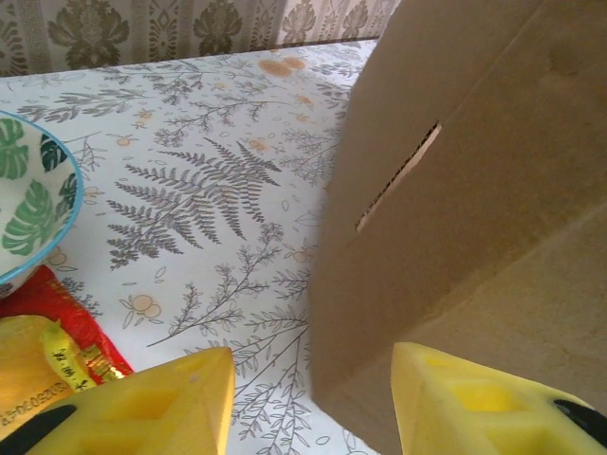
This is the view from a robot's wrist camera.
depth from camera for the box at (474,190)
A rough figure will do.
It's 117 mm away.

Camera-to-point (106,115) range? A rough figure will do.
About 293 mm.

what depth is point (377,348) at
A rough figure will do.
The depth is 141 mm.

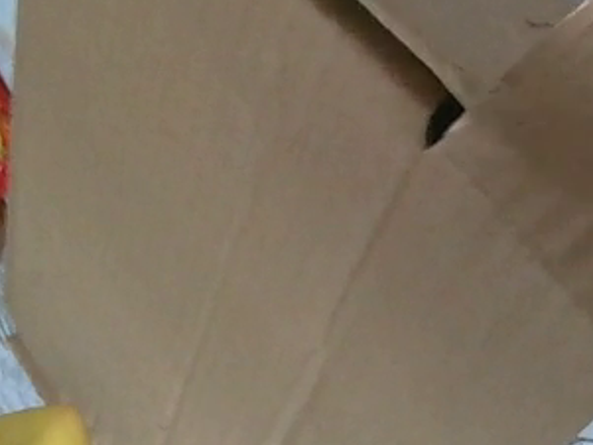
depth from camera for the box at (231,166)
A rough figure will do.
It's 184 mm away.

Camera-to-point (485,54) range? A rough figure will do.
About 127 mm.

what depth is point (410,394) at
A rough figure will do.
The depth is 154 mm.

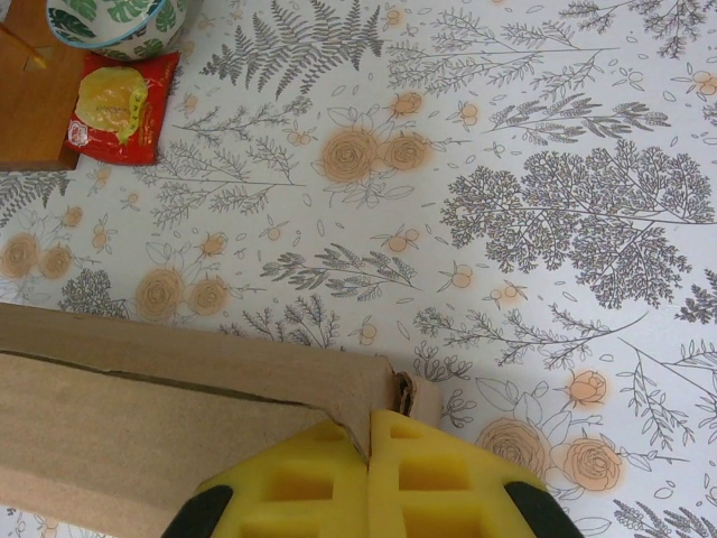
depth from camera for point (249,139)
A rough figure will do.
It's 341 mm away.

Camera-to-point (604,425) range? A rough figure will do.
About 235 mm.

what depth is the small wooden board at (33,102) at
A rough figure will do.
The depth is 383 mm.

